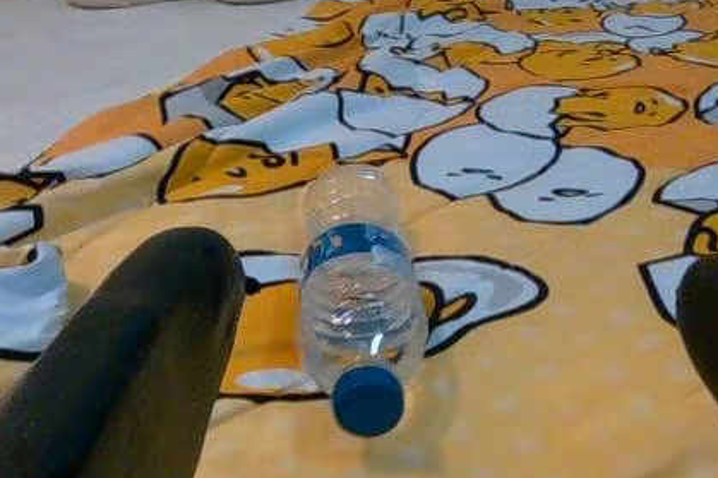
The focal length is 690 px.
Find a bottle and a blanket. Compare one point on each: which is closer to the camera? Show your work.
Bottle: pixel (364, 319), depth ≈ 30.2 cm
Blanket: pixel (576, 134), depth ≈ 58.3 cm
Compare the depths: 30.2 < 58.3
Answer: bottle
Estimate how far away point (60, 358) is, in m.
0.065
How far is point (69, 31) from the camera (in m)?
1.102
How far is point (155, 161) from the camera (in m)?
0.527
